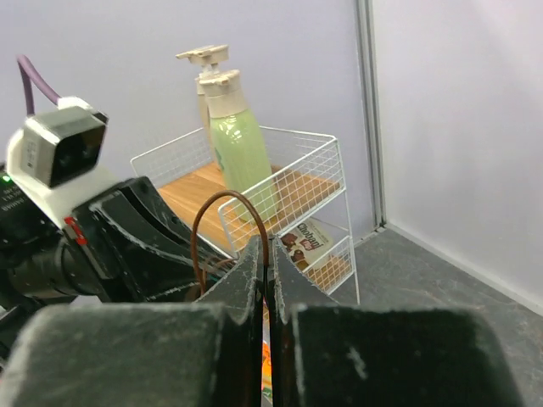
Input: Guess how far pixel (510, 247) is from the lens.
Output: 69.8 cm.
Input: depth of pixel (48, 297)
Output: 26.5 cm.
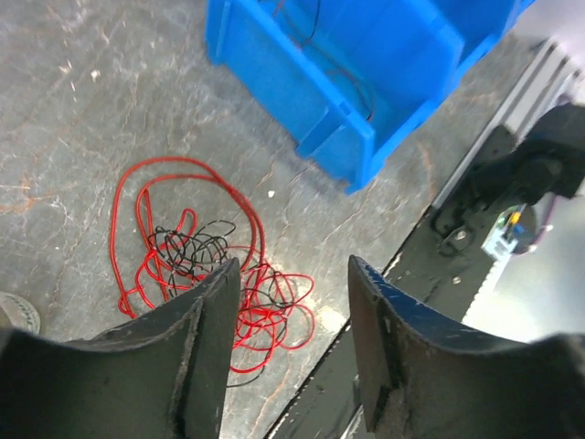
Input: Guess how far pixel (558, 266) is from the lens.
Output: 48.8 cm.
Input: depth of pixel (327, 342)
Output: 36.8 cm.
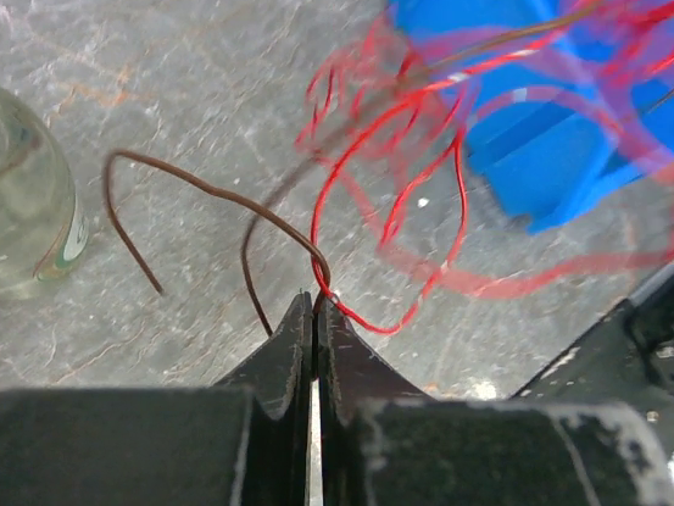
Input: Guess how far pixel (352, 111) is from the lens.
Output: 35.0 cm.
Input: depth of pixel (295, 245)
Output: 30.7 cm.
